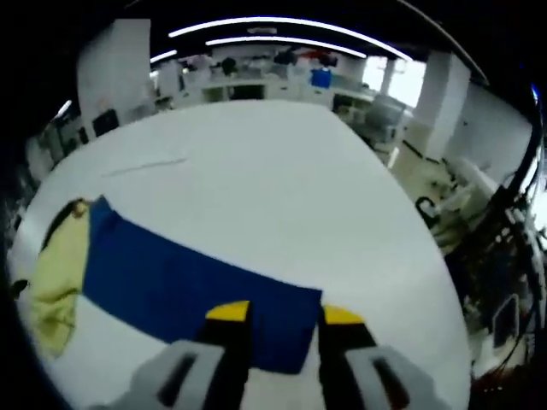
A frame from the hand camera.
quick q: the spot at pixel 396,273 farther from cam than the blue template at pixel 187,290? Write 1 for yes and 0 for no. 1
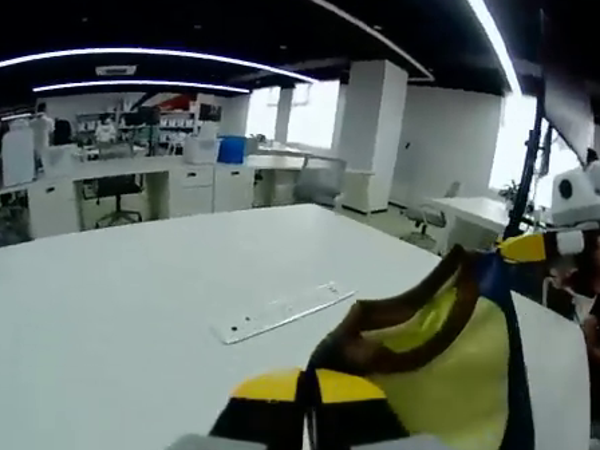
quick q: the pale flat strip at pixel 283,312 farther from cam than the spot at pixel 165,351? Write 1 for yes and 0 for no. 1
